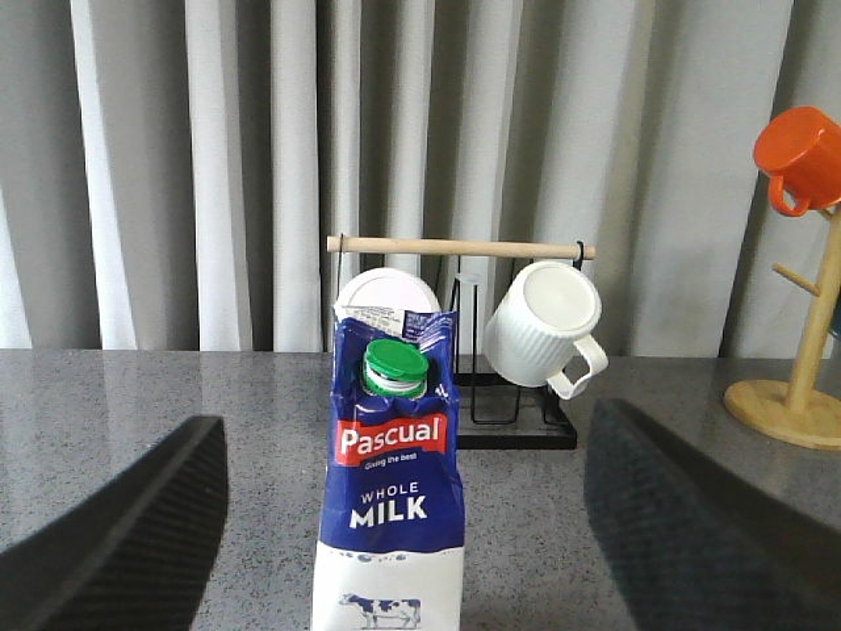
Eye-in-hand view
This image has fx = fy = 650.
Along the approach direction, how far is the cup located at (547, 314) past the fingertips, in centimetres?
Roughly 39.1 centimetres.

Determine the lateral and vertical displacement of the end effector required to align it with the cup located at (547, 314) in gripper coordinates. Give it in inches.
Right 4.3 inches, then down 5.3 inches.

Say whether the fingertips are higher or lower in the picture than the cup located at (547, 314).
Lower.

